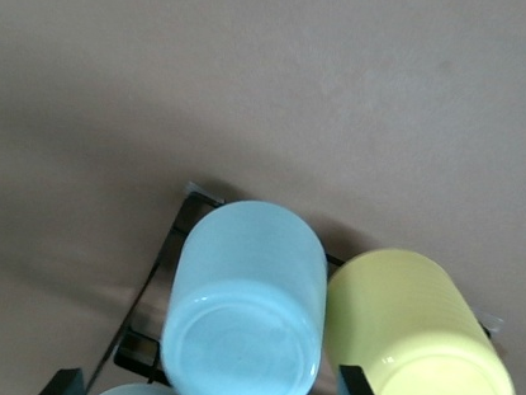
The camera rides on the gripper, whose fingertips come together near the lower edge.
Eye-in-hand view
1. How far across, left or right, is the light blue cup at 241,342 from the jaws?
Right by 1 cm
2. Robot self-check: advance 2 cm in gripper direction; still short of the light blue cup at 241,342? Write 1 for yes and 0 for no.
1
